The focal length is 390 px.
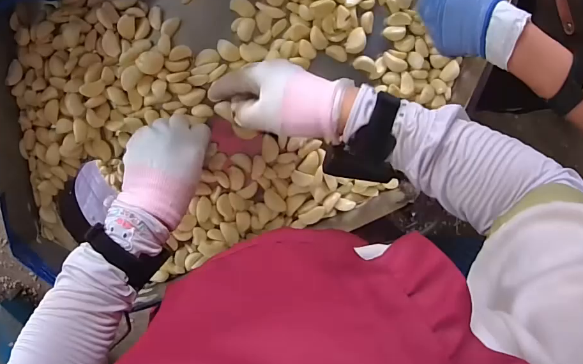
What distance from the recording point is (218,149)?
46.5 centimetres

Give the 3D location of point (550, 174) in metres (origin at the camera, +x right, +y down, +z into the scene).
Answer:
(0.226, 0.003, 0.285)

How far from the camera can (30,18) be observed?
1.260 feet

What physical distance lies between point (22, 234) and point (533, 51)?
0.628 m

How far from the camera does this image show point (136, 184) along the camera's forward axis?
1.205 feet

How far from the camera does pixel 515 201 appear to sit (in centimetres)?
30.0

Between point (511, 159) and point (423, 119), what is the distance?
0.289 ft

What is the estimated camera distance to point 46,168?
0.431 meters

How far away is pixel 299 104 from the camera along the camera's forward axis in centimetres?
33.8

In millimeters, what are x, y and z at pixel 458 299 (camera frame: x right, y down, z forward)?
(86, 62, 181)

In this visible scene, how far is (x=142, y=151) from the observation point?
1.231 ft

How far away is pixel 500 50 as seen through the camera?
1.092ft

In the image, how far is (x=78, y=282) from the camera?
12.48 inches

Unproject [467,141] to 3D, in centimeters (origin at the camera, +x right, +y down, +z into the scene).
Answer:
(15.3, -3.0, 31.3)
